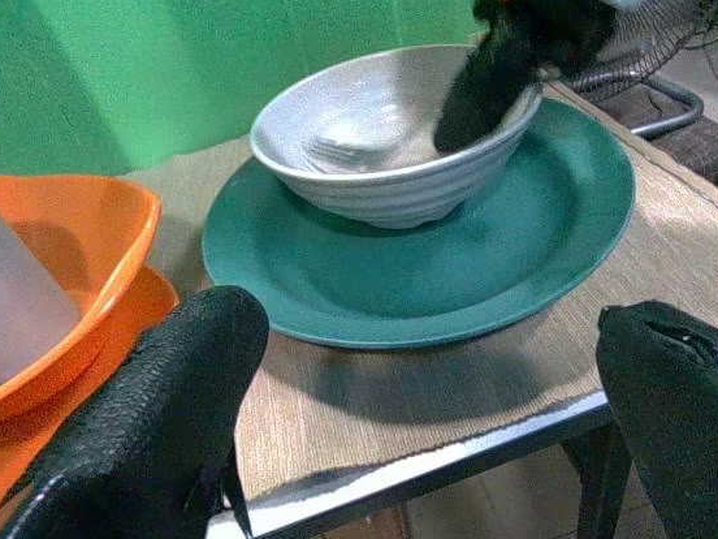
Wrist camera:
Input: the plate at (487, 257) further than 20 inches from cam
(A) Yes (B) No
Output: (B) No
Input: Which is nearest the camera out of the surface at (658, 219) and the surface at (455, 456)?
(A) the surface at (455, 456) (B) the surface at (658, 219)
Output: (A) the surface at (455, 456)
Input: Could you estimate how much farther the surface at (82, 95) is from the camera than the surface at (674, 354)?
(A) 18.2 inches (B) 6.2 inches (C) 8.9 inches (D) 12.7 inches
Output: (D) 12.7 inches
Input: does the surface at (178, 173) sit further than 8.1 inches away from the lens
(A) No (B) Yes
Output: (B) Yes
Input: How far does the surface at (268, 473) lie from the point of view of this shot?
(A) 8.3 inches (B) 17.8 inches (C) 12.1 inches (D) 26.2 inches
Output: (A) 8.3 inches
